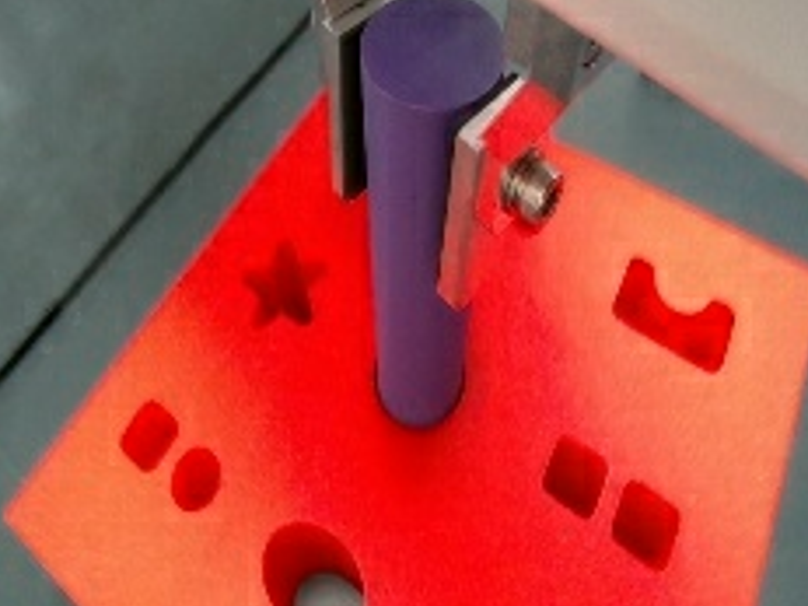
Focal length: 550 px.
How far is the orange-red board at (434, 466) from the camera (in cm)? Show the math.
Real span ~ 24.4 cm
Opposite edges: (97, 395), (767, 537)
Apparent span = sqrt((767 - 97)**2 + (537 - 395)**2) = 685 px
Depth = focal length * real span / apparent span = 550 * 24.4 / 685 = 19.6 cm
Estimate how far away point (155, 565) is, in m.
0.187
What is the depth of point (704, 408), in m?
0.198
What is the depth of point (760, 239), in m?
0.287
